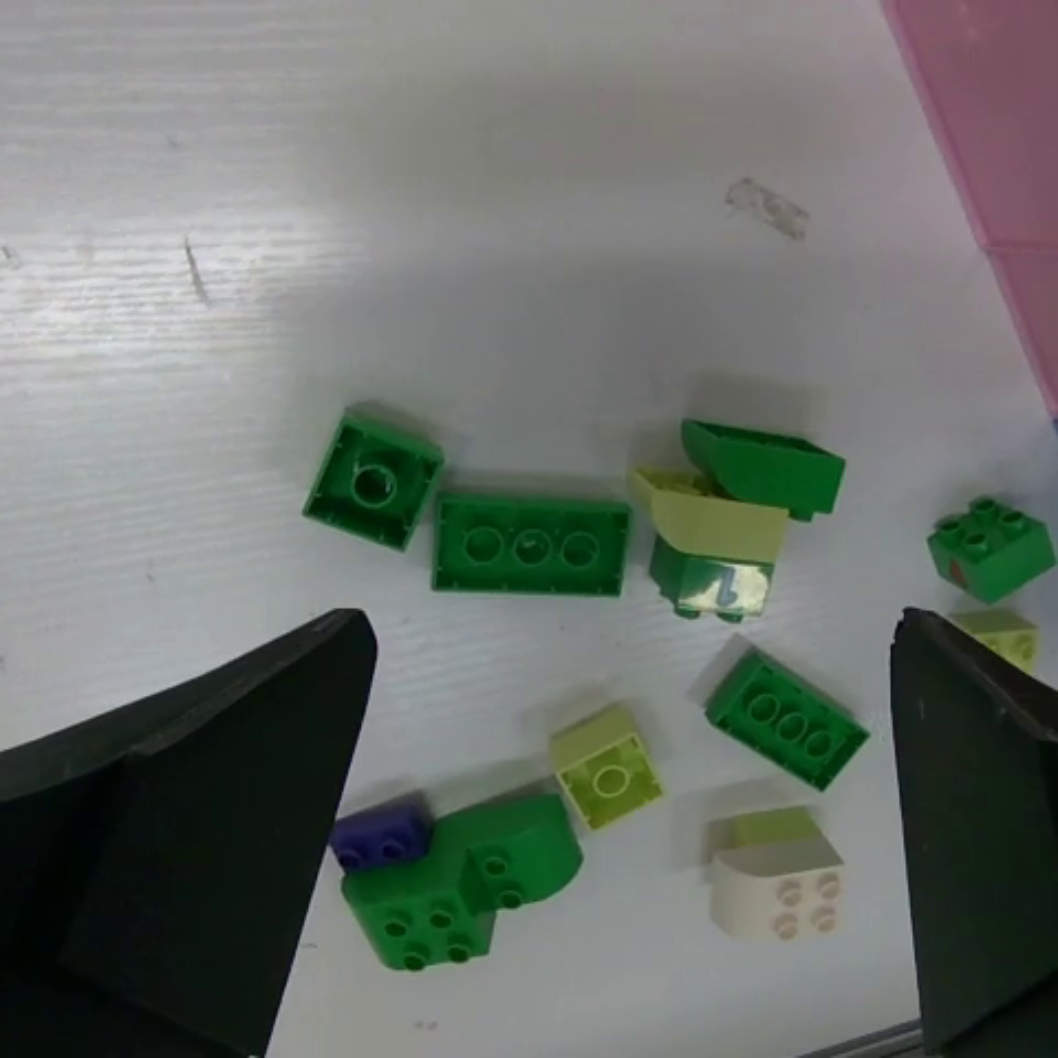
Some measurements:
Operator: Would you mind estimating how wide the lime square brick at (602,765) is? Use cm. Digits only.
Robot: 3.2
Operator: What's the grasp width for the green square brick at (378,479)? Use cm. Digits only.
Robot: 3.2
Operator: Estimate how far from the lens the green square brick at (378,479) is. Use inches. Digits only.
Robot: 10.2
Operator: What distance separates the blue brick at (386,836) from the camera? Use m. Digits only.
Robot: 0.297
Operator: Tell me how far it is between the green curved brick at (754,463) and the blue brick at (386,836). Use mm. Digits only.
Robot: 178
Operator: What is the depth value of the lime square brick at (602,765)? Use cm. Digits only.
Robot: 30.8
